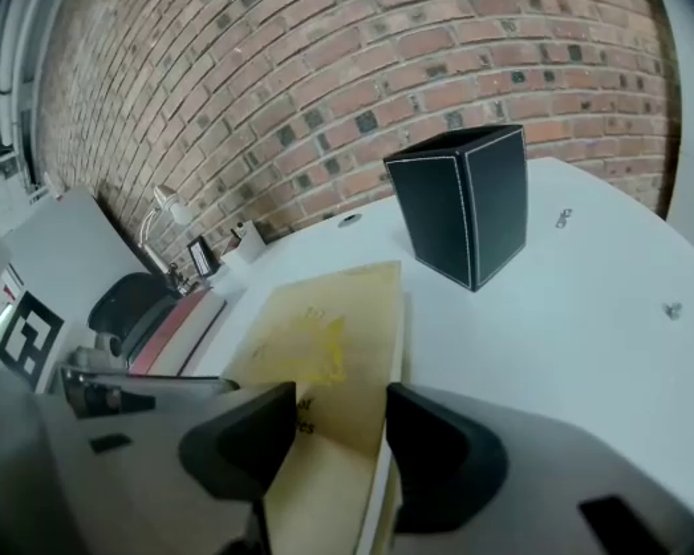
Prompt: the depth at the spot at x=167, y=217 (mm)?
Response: Around 596 mm

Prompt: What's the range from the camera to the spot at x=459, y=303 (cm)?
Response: Around 15.9 cm

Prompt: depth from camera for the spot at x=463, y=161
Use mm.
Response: Around 100 mm

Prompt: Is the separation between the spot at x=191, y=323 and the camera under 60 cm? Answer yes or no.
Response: Yes

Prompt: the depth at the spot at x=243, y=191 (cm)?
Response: Around 50.6 cm

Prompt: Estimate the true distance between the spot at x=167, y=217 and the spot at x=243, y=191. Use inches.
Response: Around 15.9 in

